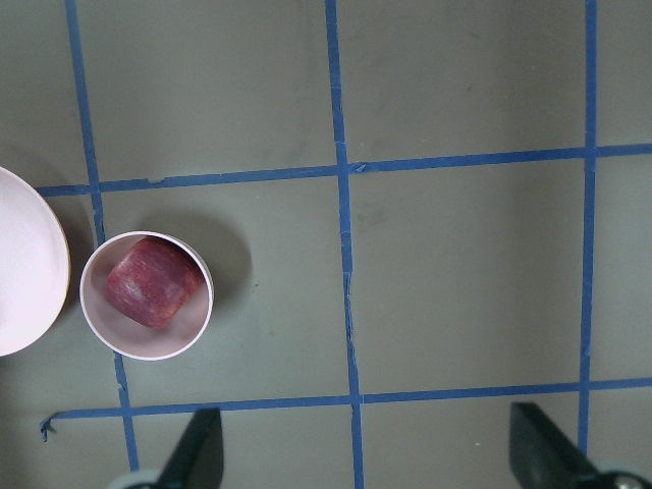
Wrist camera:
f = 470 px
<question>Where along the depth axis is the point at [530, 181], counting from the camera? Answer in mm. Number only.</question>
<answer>449</answer>
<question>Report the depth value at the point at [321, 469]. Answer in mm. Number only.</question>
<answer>505</answer>
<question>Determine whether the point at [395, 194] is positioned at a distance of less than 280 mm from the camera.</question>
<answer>no</answer>
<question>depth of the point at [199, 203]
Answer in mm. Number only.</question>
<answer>459</answer>
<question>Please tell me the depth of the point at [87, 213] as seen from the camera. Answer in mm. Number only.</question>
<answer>463</answer>
